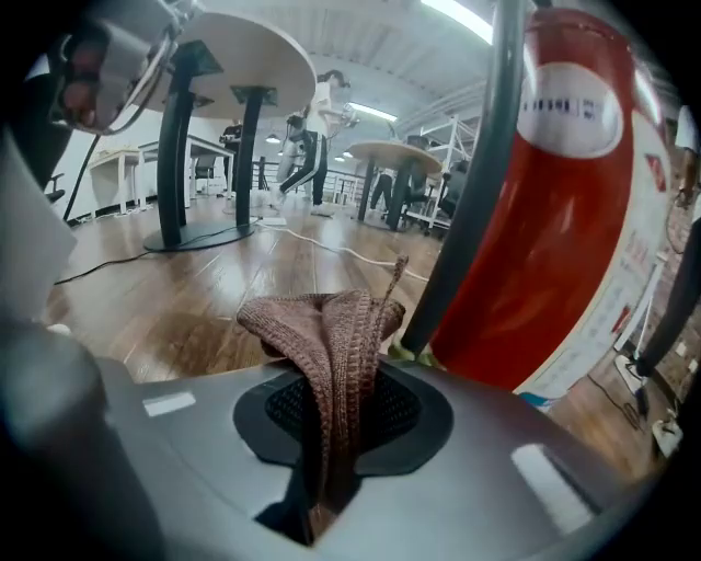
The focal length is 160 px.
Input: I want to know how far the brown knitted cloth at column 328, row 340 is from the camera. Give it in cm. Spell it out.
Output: nine centimetres
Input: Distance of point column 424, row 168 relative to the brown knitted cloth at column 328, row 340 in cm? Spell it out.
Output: one hundred seventy-nine centimetres
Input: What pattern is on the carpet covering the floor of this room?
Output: There's no carpet; it's a wood-look floor
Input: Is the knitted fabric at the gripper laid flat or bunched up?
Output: Bunched up
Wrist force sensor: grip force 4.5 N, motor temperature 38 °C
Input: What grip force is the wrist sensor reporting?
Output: 4.5 N
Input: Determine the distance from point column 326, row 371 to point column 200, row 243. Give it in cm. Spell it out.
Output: sixty-nine centimetres
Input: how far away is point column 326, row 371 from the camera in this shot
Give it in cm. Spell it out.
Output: eight centimetres
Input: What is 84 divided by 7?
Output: 84 divided by 7 is 12.
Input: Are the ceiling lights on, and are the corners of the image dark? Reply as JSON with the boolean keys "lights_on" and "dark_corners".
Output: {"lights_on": true, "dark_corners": true}
